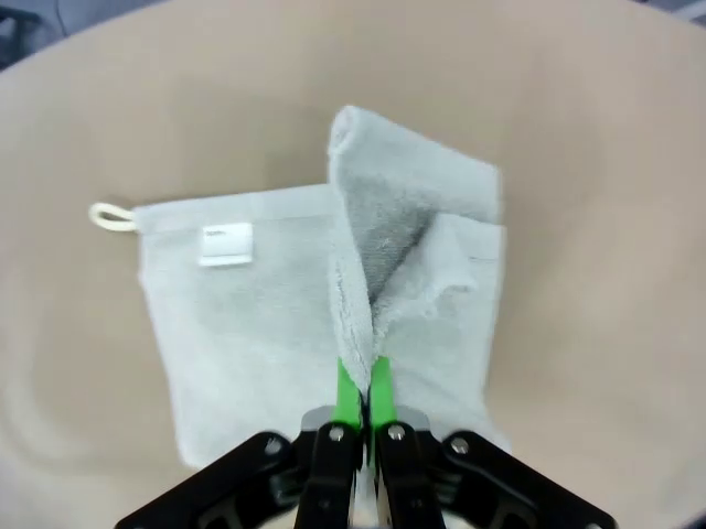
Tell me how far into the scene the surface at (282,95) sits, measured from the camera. Roughly 0.217 metres.
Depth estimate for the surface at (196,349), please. Roughly 0.248 metres.
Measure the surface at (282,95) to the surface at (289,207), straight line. Roughly 0.068 metres.
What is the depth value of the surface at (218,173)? Roughly 0.226 metres.
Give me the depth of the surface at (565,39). Roughly 0.210 metres.
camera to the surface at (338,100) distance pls Roughly 0.219 metres.
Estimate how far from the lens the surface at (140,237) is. Roughly 0.232 metres.
